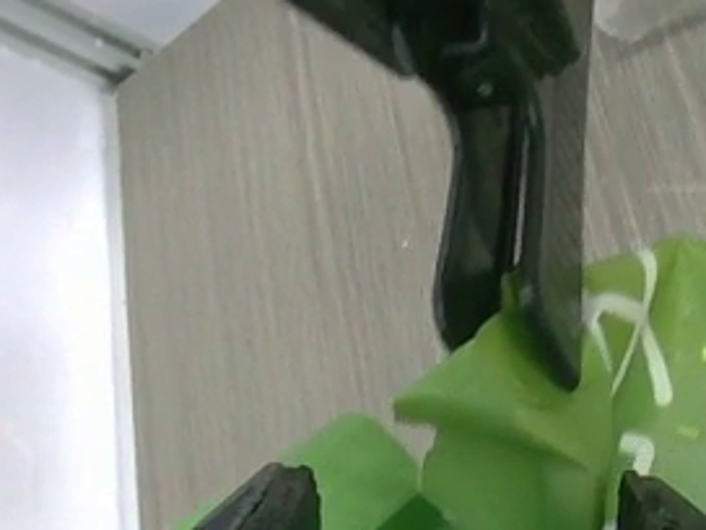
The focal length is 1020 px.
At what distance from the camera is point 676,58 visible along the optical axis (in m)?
0.360

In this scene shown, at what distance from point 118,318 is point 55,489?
0.322 ft

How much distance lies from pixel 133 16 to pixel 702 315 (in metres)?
0.551

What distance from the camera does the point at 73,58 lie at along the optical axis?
65.5 cm

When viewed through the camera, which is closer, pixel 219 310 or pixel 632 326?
pixel 632 326

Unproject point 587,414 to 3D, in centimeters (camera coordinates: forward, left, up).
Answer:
(14.3, -3.4, -2.1)

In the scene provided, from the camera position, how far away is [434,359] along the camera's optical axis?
0.402 metres

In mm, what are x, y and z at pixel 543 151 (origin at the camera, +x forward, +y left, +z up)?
(142, -27, 16)

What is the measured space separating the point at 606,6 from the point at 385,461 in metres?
0.251

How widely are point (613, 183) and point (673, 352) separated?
0.216m

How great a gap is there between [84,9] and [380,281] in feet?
1.032

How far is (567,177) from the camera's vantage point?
0.487 feet

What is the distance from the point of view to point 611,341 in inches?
6.15

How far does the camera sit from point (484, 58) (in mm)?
146

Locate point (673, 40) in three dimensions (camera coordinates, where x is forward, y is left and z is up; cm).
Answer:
(36.2, -11.5, 8.1)

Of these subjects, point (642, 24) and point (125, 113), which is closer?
point (642, 24)

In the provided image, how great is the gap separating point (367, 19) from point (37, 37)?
21.30 inches

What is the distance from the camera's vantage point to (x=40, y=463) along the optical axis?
21.00 inches

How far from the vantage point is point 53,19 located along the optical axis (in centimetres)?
63.6

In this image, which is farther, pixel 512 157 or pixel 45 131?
pixel 45 131

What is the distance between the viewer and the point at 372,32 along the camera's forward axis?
0.139m

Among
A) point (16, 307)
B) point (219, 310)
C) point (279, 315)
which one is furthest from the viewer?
point (16, 307)

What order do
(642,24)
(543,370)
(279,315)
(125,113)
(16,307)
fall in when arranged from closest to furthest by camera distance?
(543,370) < (642,24) < (279,315) < (16,307) < (125,113)
